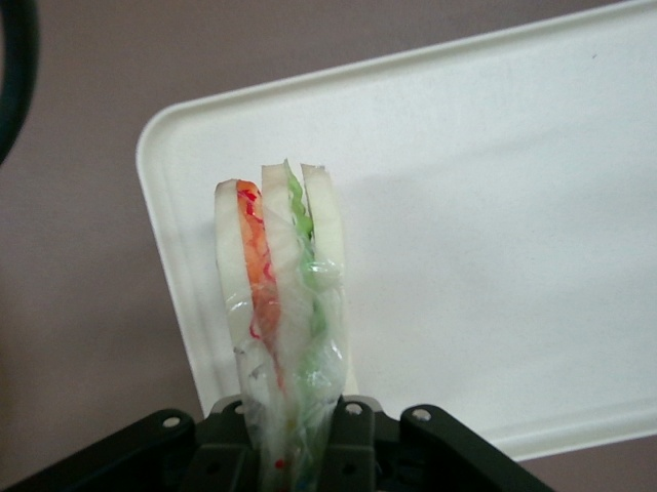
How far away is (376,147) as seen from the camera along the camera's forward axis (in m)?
0.246

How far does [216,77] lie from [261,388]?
0.199 m

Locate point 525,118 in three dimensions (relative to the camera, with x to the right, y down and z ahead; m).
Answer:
(0.120, -0.082, 0.244)

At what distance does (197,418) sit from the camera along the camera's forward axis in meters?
0.270

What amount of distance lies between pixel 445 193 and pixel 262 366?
173 millimetres

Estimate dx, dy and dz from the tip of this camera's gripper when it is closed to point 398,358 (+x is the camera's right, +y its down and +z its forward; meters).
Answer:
(0.057, 0.018, 0.099)

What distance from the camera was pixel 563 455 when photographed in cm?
27.2

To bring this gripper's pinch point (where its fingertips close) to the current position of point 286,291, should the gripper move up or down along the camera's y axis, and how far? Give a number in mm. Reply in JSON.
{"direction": "up", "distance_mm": 39}

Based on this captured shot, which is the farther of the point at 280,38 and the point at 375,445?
the point at 280,38

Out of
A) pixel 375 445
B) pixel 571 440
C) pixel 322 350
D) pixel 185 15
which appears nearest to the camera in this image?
pixel 375 445

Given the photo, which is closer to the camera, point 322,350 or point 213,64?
point 322,350

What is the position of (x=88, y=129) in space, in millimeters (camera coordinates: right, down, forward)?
(-152, -76, 247)

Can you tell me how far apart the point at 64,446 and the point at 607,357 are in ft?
1.226

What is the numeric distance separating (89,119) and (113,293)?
11.1cm

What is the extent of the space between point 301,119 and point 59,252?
179 millimetres

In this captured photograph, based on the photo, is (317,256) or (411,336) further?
(411,336)

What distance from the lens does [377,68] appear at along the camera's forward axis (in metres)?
0.241

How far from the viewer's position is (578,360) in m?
0.263

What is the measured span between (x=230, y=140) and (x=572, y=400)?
0.925 ft

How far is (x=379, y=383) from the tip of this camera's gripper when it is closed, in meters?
0.116

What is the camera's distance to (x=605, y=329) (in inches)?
10.27

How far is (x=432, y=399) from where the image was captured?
26.6cm

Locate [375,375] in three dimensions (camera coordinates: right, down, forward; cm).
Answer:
(2.9, 8.2, 26.3)

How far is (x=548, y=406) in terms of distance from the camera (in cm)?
26.7

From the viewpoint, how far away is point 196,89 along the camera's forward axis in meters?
0.244

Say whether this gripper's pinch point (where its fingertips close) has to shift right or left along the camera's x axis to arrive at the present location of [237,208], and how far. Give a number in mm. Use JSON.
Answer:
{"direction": "left", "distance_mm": 22}

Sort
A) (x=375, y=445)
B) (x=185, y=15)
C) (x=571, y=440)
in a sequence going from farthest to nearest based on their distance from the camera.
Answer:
(x=571, y=440) → (x=185, y=15) → (x=375, y=445)
